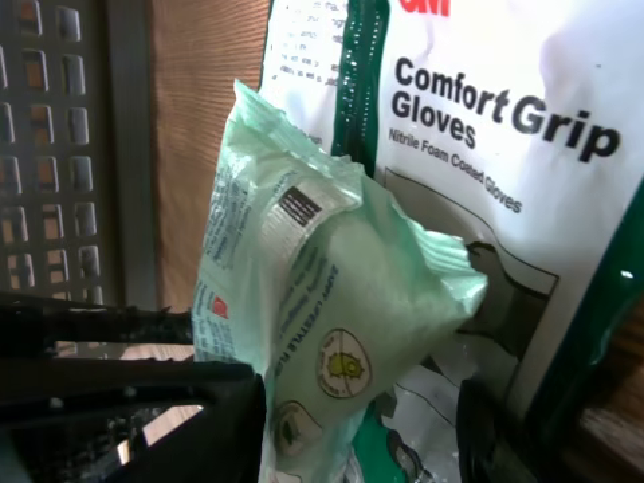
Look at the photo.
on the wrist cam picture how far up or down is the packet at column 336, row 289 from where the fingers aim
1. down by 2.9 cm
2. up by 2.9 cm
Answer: 2. up by 2.9 cm
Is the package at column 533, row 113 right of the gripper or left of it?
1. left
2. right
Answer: 2. right
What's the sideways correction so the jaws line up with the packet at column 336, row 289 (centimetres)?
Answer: left by 0.4 cm
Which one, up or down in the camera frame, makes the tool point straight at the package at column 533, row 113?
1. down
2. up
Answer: 2. up
